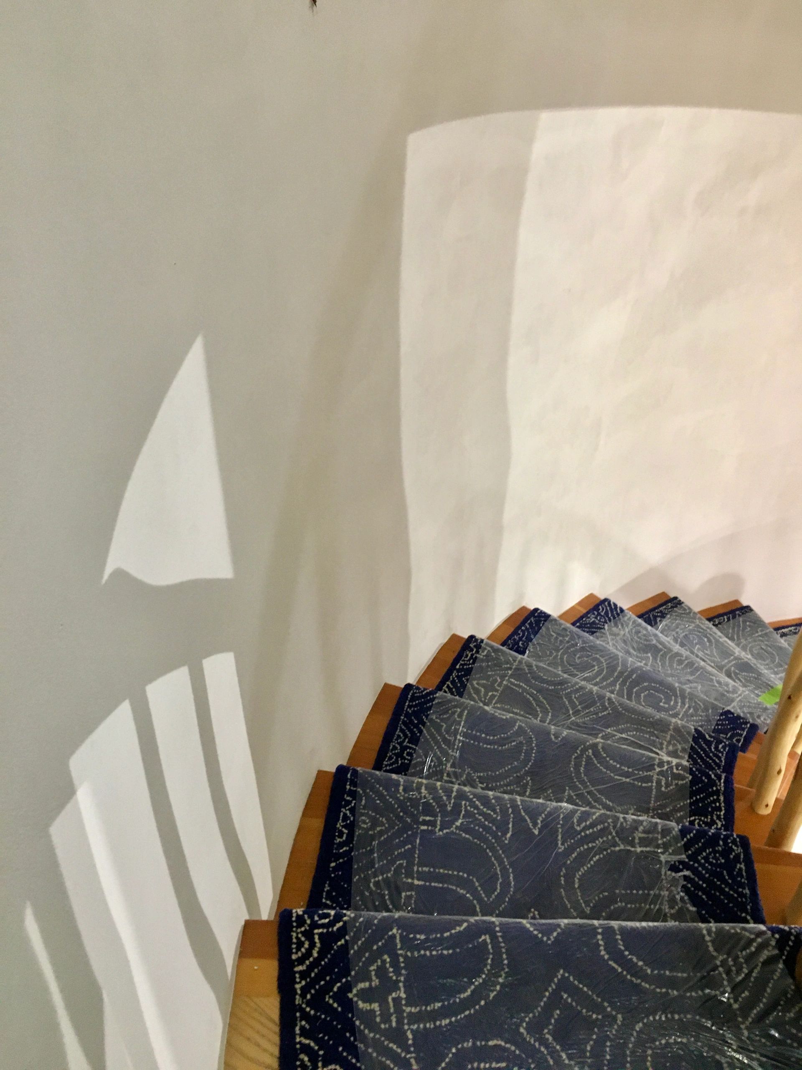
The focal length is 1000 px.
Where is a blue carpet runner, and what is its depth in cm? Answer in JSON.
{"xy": [520, 858], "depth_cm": 160.2}
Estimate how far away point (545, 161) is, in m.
2.125
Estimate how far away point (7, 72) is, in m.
0.785
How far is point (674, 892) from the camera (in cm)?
155.2
